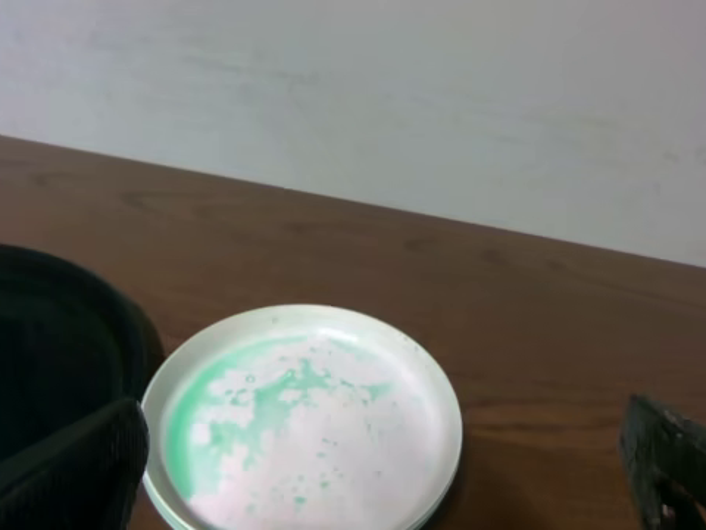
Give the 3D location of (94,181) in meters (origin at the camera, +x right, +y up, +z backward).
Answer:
(-0.304, 0.098, -0.574)

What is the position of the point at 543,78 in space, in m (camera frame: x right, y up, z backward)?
(0.209, 0.204, -0.510)

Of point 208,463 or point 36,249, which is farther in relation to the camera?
point 36,249

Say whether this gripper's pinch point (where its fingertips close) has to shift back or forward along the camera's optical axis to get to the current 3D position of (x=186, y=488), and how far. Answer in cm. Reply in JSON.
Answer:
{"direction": "forward", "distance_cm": 16.0}

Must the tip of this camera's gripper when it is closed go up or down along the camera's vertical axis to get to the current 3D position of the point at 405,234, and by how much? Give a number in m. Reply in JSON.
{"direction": "up", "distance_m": 0.070}

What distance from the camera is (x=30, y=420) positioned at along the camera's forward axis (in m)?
0.286

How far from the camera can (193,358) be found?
1.043 feet

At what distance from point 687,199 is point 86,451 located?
65.2 centimetres

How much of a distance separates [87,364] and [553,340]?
1.215 feet

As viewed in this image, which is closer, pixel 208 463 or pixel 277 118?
pixel 208 463

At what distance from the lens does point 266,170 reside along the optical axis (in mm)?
611

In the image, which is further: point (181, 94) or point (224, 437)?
point (181, 94)

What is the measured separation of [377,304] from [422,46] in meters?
0.289

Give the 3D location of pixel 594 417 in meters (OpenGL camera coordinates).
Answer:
(0.180, -0.113, -0.344)

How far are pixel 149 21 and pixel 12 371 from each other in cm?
41.3

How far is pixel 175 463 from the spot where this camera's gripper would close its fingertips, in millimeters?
212

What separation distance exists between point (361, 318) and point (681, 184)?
17.34 inches

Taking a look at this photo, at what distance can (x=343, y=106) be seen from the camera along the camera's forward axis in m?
0.558

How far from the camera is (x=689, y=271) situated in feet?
1.877

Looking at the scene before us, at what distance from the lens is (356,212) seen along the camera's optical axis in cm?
59.6

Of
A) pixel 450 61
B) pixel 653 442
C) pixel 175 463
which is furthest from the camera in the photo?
pixel 450 61

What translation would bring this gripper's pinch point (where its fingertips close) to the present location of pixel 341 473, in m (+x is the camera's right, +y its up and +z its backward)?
(-0.010, -0.084, -0.176)

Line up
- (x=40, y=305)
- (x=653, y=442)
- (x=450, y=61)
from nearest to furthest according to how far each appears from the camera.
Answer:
1. (x=653, y=442)
2. (x=40, y=305)
3. (x=450, y=61)

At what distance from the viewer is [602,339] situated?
43.0cm

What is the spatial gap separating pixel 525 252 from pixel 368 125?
0.790 ft

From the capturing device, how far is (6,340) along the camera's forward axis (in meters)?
0.339

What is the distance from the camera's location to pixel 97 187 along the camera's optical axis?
1.848ft
